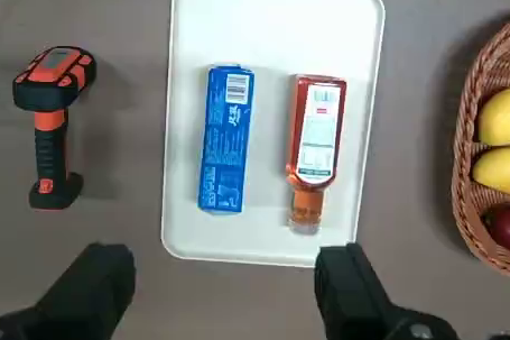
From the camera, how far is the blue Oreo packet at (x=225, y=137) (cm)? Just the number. 51.8
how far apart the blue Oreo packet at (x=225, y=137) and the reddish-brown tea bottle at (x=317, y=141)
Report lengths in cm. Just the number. 10.9
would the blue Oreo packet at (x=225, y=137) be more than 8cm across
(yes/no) No.
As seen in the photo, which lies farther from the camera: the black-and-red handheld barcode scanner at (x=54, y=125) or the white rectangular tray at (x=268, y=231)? white rectangular tray
